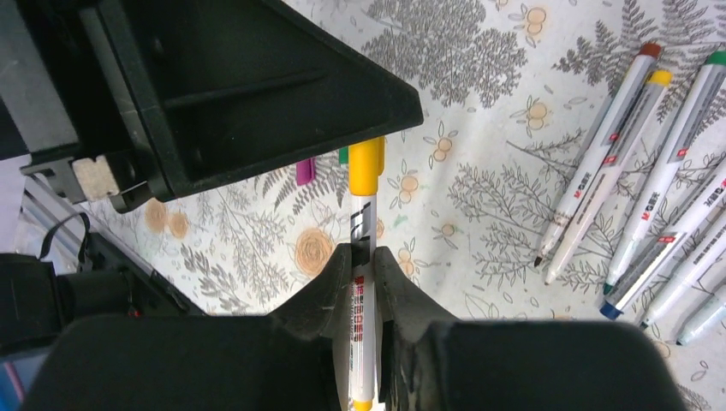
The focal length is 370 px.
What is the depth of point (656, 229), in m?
0.195
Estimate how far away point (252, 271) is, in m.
0.335
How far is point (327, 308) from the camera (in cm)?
8.4
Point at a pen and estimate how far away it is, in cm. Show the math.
Location: (644, 115)
Edge pixels: (552, 282), (667, 71)
Span in pixels = √((667 - 552)² + (282 - 71)²) = 240 px
Physical span ≈ 12.7 cm
Distance from the camera = focal length · physical span / span in pixels = 370 · 12.7 / 240 = 19.6 cm
